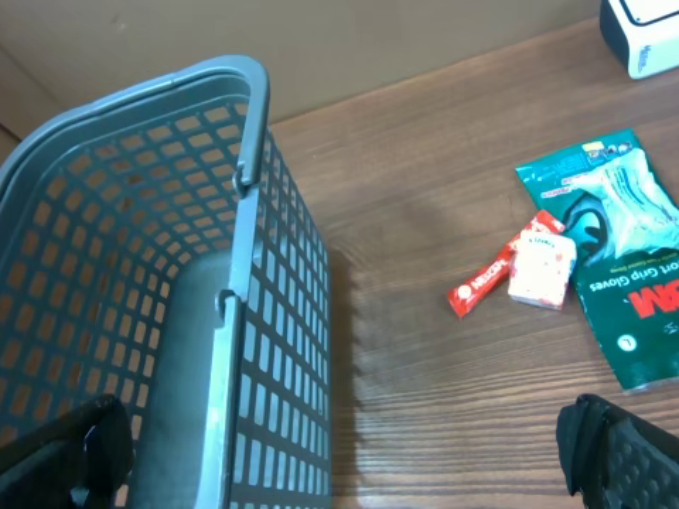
> Estimate how far from the lens point column 53, row 263 is.
A: 0.489m
B: 0.779m
A
> Estimate how far from the lens point column 367, row 440 is.
A: 0.480m
B: 0.907m
A
> Estimate how far from the lens point column 606, row 48 is.
A: 0.631m
B: 1.387m
A
> Estimate how far from the lens point column 17, row 150 is.
A: 0.230m
B: 0.110m
C: 0.483m
C
> Estimate how far from the lens point column 338, row 457 is.
A: 0.482m
B: 0.759m
A
> Estimate how far from the lens point column 594, row 390 is.
A: 0.205m
B: 0.425m
C: 0.099m
B
> what is distance between point column 338, row 457 and point column 53, row 263
A: 0.364m
B: 0.220m
A
